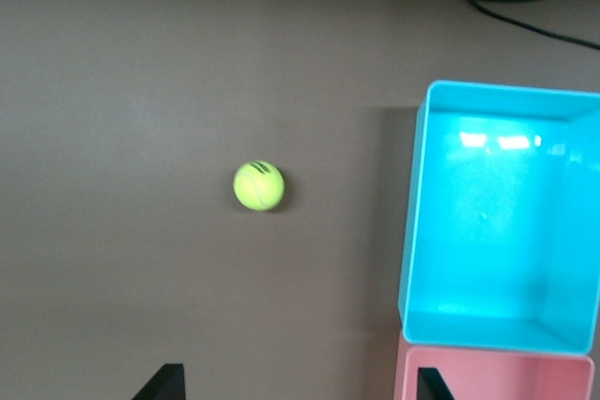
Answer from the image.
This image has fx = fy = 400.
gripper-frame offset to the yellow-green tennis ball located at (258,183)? left: 3.1 in, up: 3.1 in, forward: 14.4 in
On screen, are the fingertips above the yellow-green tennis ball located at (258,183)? no
